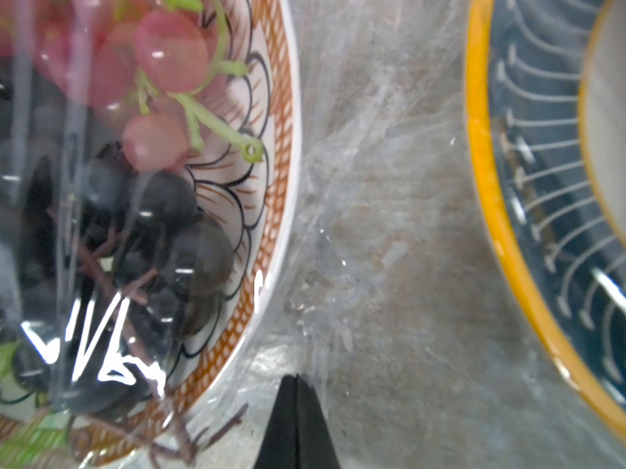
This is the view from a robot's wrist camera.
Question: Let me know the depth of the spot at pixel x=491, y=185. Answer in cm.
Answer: Roughly 6.3 cm

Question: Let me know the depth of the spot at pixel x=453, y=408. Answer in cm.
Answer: Roughly 10.0 cm

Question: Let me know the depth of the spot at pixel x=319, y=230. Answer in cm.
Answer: Roughly 10.6 cm

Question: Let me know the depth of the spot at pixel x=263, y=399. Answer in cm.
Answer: Roughly 11.1 cm

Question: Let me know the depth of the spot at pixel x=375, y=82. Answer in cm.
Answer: Roughly 10.2 cm

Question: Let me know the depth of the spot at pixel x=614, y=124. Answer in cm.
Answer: Roughly 8.0 cm

